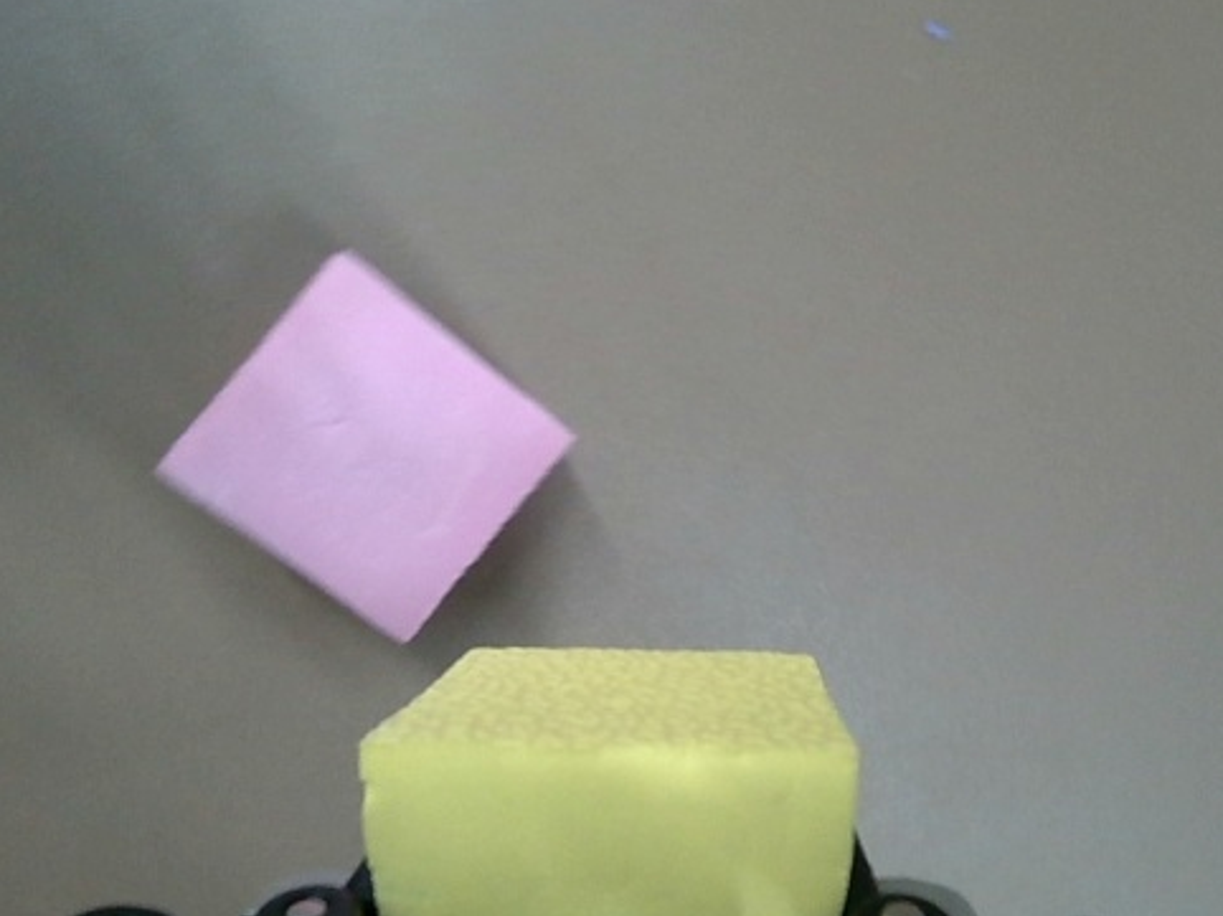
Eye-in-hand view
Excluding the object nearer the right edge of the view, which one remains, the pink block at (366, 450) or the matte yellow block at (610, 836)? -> The pink block.
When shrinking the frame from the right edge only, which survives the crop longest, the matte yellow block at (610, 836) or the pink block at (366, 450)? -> The pink block.
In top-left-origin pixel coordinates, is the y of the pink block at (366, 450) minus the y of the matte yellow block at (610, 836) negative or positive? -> Negative.
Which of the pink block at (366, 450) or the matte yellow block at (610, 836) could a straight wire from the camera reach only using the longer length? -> The pink block.
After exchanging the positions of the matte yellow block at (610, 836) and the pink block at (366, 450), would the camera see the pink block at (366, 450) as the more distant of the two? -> No.
